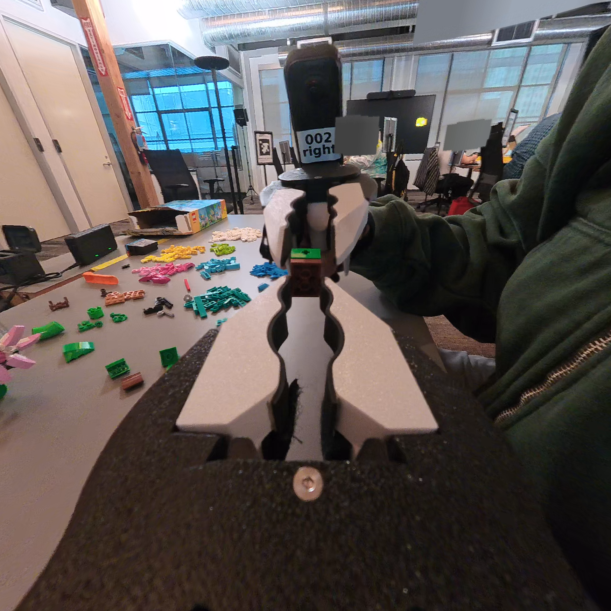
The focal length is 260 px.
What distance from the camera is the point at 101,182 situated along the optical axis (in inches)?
162.51

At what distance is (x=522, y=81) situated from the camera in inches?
190.93

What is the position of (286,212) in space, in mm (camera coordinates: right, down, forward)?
(-13, -62, 173)

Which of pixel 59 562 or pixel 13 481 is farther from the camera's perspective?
pixel 13 481

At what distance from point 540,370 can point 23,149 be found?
511.7cm

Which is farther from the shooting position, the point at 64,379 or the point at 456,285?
the point at 456,285

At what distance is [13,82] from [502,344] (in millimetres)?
5217

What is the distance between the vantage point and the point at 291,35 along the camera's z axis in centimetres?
419.6

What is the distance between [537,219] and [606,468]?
224 mm

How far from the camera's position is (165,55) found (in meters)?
4.26

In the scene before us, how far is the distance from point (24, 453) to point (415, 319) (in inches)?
14.67

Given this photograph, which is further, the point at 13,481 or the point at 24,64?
the point at 24,64

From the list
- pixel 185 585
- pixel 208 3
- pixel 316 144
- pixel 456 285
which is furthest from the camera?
pixel 208 3

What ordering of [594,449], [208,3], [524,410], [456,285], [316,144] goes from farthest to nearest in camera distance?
[208,3], [456,285], [316,144], [524,410], [594,449]

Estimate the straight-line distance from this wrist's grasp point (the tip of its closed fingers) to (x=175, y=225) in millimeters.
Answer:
766

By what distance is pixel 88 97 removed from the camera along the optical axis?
3862 mm

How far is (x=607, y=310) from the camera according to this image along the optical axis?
0.434 ft

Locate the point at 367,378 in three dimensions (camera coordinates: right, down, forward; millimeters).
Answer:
(19, 22, 76)

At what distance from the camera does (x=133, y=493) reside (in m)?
0.05

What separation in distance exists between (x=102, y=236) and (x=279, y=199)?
0.58 m

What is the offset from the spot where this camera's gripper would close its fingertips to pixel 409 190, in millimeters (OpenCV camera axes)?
(2016, -2216, 4806)

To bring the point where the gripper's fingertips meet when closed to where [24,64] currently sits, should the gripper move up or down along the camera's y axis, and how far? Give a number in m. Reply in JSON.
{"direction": "up", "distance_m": 2.888}

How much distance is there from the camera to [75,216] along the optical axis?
372.0 centimetres

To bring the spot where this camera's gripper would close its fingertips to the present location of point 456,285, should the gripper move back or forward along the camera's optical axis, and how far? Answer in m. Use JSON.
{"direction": "forward", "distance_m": 0.148}

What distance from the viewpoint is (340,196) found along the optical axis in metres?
0.19

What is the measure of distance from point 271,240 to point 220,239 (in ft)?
1.85

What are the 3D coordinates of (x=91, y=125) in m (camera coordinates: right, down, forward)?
(-3.282, -2.759, 3.931)
